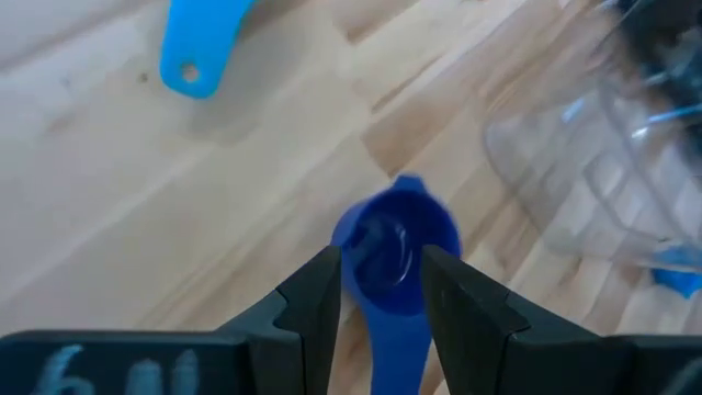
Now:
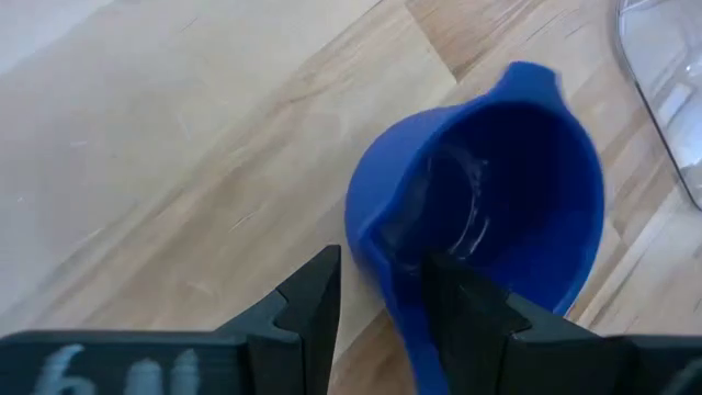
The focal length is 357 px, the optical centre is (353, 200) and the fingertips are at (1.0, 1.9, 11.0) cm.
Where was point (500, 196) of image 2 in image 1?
[416, 244]
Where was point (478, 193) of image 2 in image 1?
[404, 244]
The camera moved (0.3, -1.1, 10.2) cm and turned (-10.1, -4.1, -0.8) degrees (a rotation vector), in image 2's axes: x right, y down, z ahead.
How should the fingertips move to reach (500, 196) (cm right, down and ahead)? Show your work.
In image 1: (416, 244)
Lens distortion: small
With the camera's turn undone = (416, 244) rotated by (10.1, 4.1, 0.8) degrees = (442, 182)
Parallax in x = 442 - 500 = -58 px
Pixels from centre = 442 - 353 = 89 px
Depth = (focal length * move right - pixels from centre * move ahead) / parallax = (357 * 0.3 - 89 * 10.2) / (-58) = (107.1 - 907.8) / (-58) = -800.7 / (-58) = 13.8 cm
Right of the camera = (x - centre x) * depth / focal length = (500 - 353) * 13.8 / 357 = 5.7 cm
Down from the camera = (y - centre y) * depth / focal length = (196 - 200) * 13.8 / 357 = -0.2 cm
From the fingertips = (right, down, depth) - fingertips = (5.7, -0.2, 13.8) - (1.0, 1.9, 11.0) = (4.7, -2.1, 2.8) cm
Between the fingers? no
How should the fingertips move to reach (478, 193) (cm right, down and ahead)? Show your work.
In image 1: (404, 244)
Lens distortion: small
With the camera's turn undone = (404, 244) rotated by (10.1, 4.1, 0.8) degrees = (430, 182)
Parallax in x = 430 - 478 = -48 px
Pixels from centre = 430 - 353 = 77 px
Depth = (focal length * move right - pixels from centre * move ahead) / parallax = (357 * 0.3 - 77 * 10.2) / (-48) = (107.1 - 785.4) / (-48) = -678.3 / (-48) = 14.1 cm
Right of the camera = (x - centre x) * depth / focal length = (478 - 353) * 14.1 / 357 = 4.9 cm
Down from the camera = (y - centre y) * depth / focal length = (193 - 200) * 14.1 / 357 = -0.3 cm
From the fingertips = (right, down, depth) - fingertips = (4.9, -0.3, 14.1) - (1.0, 1.9, 11.0) = (3.9, -2.2, 3.1) cm
Between the fingers? no
